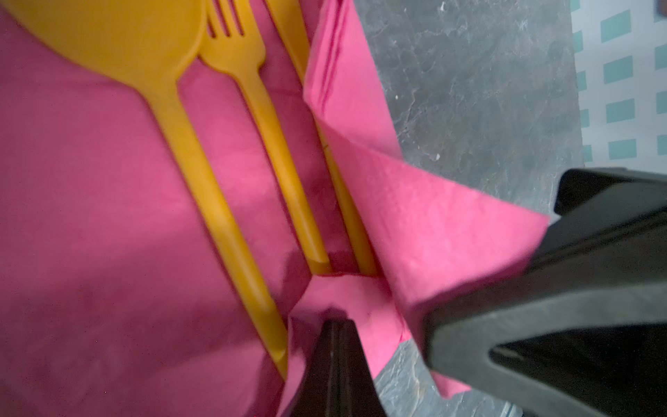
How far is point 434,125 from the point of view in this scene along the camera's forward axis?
14.9cm

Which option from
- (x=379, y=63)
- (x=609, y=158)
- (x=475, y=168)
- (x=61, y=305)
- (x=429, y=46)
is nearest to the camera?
(x=61, y=305)

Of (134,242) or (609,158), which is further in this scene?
(609,158)

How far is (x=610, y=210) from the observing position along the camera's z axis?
0.217ft

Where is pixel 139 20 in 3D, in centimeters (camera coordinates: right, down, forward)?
(-5.2, -4.4, 6.1)

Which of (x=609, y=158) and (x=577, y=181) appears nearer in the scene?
(x=577, y=181)

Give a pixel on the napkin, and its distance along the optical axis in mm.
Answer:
(90, 216), 59 mm

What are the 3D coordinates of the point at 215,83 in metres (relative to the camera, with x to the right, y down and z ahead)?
(-0.040, -0.035, 0.075)

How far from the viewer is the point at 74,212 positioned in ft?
0.187

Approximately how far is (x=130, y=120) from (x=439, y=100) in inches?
6.19

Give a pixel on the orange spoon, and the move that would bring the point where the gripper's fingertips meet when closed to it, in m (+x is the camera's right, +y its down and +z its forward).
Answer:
(119, 39), offset (-0.055, -0.089, -0.035)

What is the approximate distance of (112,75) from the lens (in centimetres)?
5.9

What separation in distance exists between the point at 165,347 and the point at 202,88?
0.073m

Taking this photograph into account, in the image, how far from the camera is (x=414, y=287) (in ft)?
0.204

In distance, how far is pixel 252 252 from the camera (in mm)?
81

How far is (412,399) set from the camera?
134 mm

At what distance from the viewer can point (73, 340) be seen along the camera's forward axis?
0.057 m

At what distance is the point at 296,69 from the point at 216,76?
0.030 meters

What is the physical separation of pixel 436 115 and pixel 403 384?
151mm
